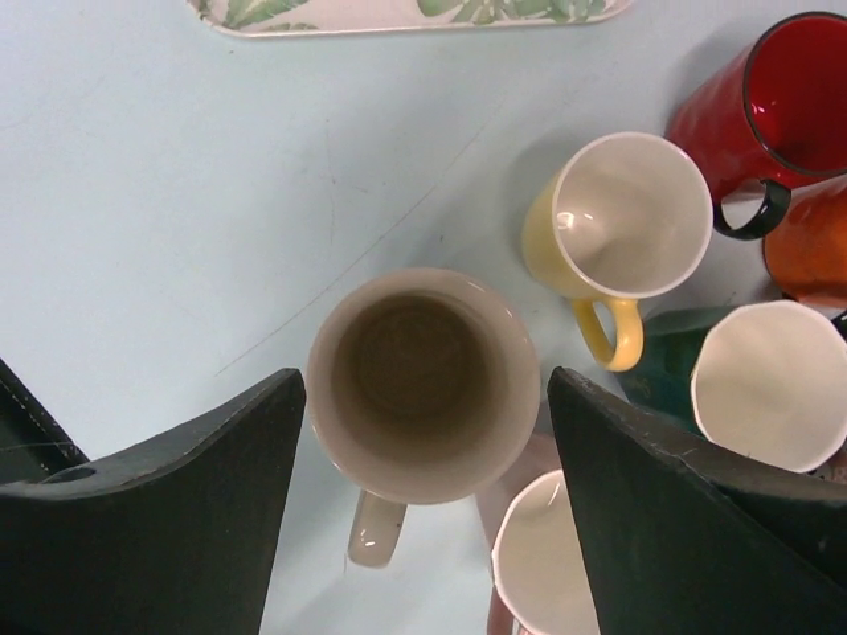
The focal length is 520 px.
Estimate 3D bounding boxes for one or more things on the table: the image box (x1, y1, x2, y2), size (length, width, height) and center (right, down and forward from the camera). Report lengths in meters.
yellow mug: [523, 132, 712, 372], [0.104, 0.081, 0.104], [0.103, -0.036, 0.294] m

